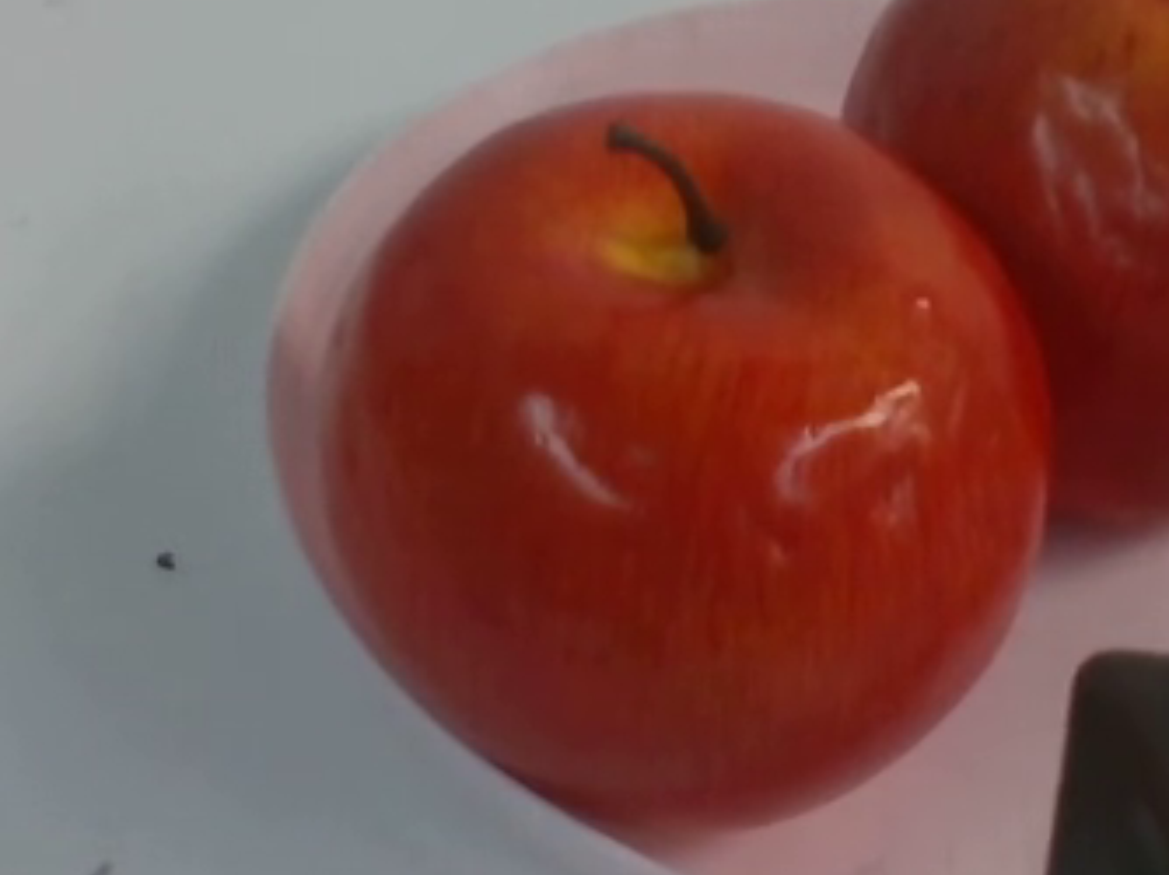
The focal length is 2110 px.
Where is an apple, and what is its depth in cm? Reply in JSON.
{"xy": [687, 397], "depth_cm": 20.2}
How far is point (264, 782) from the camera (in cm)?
25.8
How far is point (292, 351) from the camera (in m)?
0.291
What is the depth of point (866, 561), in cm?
20.3
